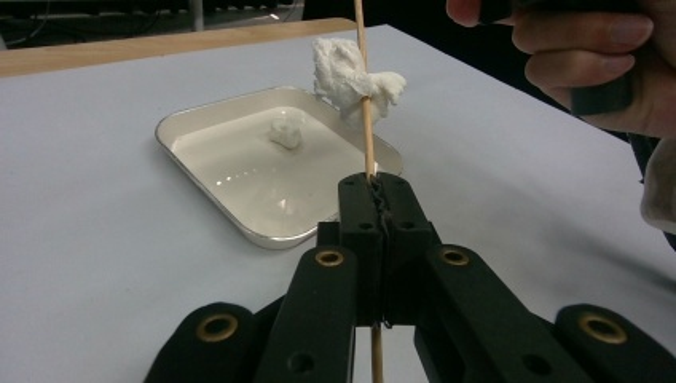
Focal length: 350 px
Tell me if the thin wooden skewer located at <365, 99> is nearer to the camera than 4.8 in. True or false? false
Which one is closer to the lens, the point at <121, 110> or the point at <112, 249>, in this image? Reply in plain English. The nearer one is the point at <112, 249>.
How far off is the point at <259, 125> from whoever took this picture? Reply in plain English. About 12.1 in from the camera.
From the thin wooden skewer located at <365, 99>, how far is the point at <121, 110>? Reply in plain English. 9.3 in
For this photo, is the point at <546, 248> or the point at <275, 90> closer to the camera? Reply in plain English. The point at <546, 248> is in front.
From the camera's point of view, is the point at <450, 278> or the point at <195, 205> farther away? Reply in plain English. Looks like the point at <195, 205>.
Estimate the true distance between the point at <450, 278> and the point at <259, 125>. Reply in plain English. They're about 10.5 in apart.
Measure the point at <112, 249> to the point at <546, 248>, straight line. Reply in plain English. About 11.8 in.
